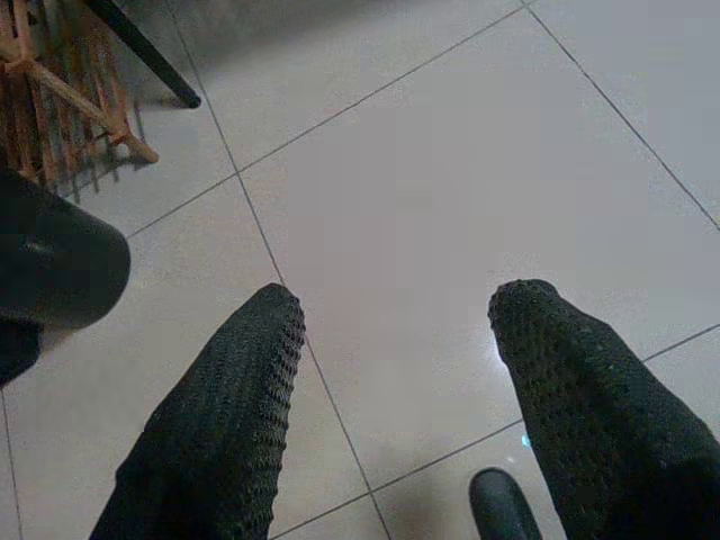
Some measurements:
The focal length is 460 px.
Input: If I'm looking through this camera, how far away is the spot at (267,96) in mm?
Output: 842
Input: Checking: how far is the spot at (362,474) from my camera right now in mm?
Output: 616
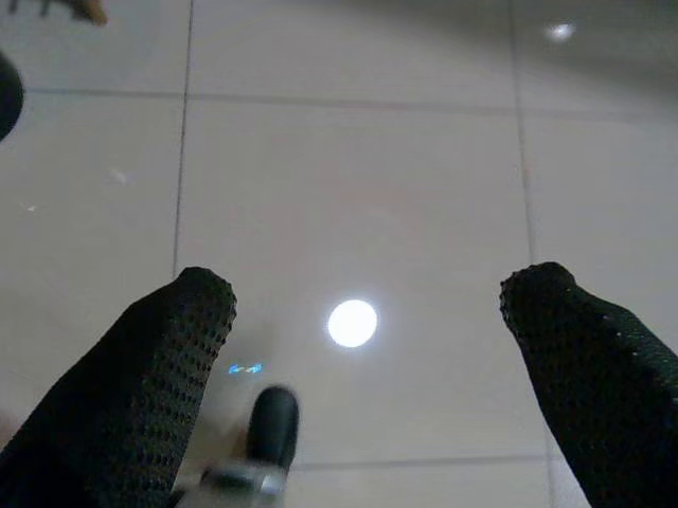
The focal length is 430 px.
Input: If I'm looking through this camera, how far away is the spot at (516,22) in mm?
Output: 805
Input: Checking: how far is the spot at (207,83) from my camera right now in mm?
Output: 725
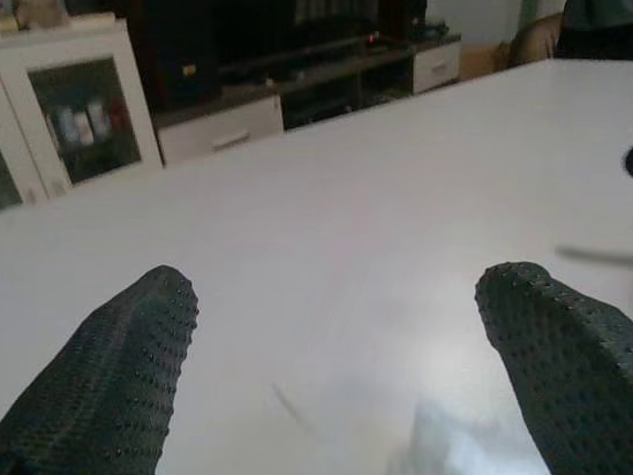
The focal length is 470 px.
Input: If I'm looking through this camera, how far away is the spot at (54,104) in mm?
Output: 1001
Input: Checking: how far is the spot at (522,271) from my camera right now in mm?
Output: 92
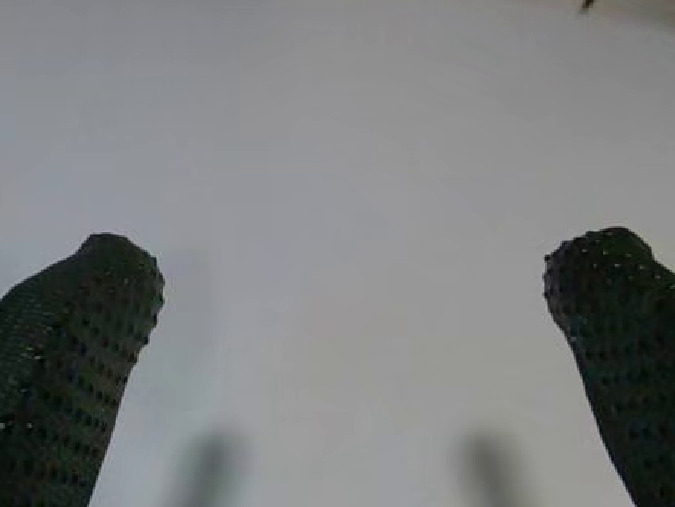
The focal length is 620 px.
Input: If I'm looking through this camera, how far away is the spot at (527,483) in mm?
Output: 189
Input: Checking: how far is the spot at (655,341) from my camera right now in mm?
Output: 80
